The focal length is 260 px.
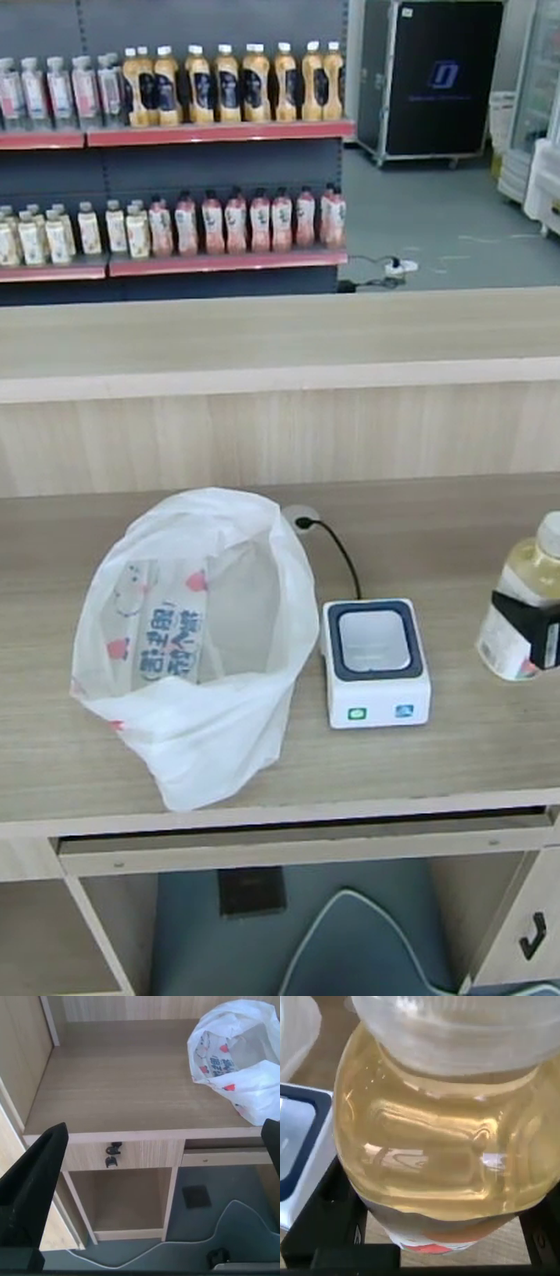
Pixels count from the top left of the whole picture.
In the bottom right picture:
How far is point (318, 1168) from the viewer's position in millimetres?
195

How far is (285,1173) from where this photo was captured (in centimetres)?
18.2

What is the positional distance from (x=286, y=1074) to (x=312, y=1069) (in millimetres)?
31

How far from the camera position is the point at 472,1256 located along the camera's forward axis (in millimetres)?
190

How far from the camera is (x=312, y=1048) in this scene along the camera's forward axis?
0.322 m

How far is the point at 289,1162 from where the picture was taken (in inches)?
7.29

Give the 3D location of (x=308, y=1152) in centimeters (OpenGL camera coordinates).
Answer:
(-8.4, -1.3, -18.8)

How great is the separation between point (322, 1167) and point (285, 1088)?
77 mm

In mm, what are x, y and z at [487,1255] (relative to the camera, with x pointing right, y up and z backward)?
(49, -88, -187)

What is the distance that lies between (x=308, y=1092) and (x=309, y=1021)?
0.154 m

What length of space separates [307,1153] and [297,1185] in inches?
0.95

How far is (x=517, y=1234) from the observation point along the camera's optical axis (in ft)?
0.638

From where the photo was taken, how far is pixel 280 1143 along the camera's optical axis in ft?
0.629

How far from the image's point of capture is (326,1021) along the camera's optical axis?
0.349 m

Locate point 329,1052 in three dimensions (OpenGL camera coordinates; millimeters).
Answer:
(-116, 107, -319)

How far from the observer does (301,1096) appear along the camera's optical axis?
0.208 meters
